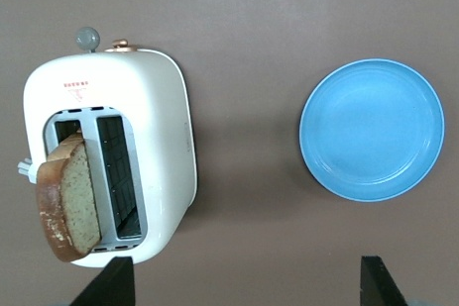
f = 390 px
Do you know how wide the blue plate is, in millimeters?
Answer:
198
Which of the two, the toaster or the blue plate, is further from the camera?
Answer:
blue plate
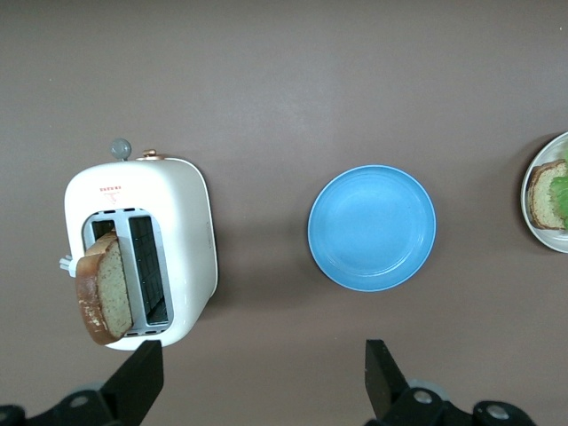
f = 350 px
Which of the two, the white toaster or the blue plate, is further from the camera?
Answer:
blue plate
